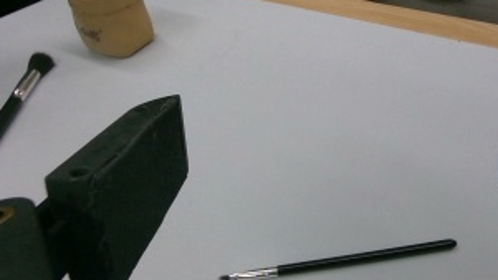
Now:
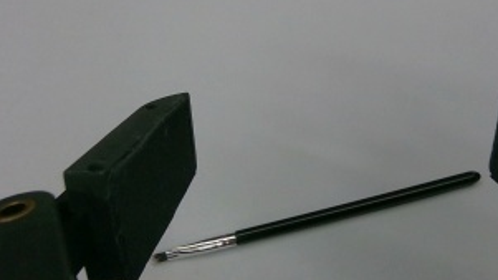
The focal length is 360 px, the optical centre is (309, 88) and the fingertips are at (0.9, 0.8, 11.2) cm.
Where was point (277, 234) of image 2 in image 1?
[307, 270]
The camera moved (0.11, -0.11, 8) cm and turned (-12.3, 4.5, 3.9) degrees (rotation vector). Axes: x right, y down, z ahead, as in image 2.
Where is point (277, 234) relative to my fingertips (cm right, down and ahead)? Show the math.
Match in image 1: (307, 270)
Lens distortion: small
Without the rotation = (307, 270) rotated by (12.3, -4.5, -3.9) degrees = (289, 182)
Disparity in y = 182 - 234 = -52 px
Pixels from centre = 182 - 88 = 94 px
Depth = (focal length * move down - pixels from centre * move ahead) / disparity = (360 * (-0.11) - 94 * 8) / (-52) = (-39.6 - 752) / (-52) = -791.6 / (-52) = 15.2 cm
Right of the camera = (x - centre x) * depth / focal length = (277 - 309) * 15.2 / 360 = -1.4 cm
Down from the camera = (y - centre y) * depth / focal length = (234 - 88) * 15.2 / 360 = 6.2 cm
Offset = (right, down, depth) - fingertips = (-1.4, 6.2, 15.2) - (0.9, 0.8, 11.2) = (-2.3, 5.4, 4.0) cm
Would closing now pinch that exact spot? no
